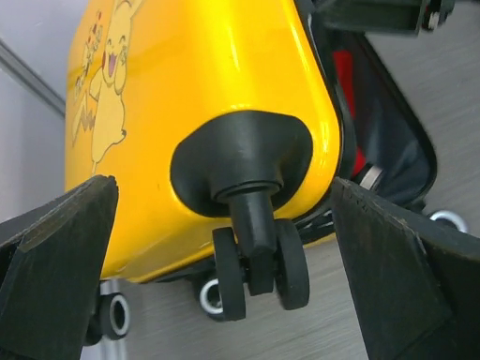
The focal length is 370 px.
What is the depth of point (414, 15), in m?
0.284
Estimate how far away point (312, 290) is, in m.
0.532
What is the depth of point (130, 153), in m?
0.288
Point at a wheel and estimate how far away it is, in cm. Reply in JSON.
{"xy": [229, 275], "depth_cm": 20.1}
